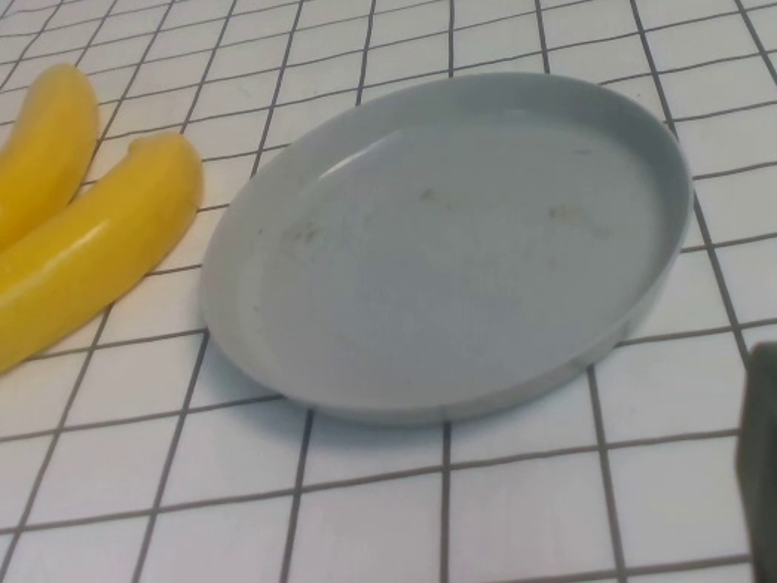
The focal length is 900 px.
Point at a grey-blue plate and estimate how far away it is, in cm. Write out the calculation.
Position in the image: (459, 241)
Endpoints: (203, 312), (690, 190)
Apparent size = √((690 - 203)² + (312 - 190)²) = 502 px
Real size ≈ 18.6 cm
Depth = focal length × real size / apparent size = 900 × 18.6 / 502 = 33.3 cm
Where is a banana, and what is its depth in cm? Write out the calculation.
Position in the image: (85, 256)
Endpoints: (58, 214), (124, 293)
Apparent size = √((124 - 58)² + (293 - 214)²) = 103 px
Real size ≈ 4.2 cm
Depth = focal length × real size / apparent size = 900 × 4.2 / 103 = 36.7 cm
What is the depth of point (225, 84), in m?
0.507
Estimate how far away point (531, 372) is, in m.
0.301
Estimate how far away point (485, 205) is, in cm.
37.2
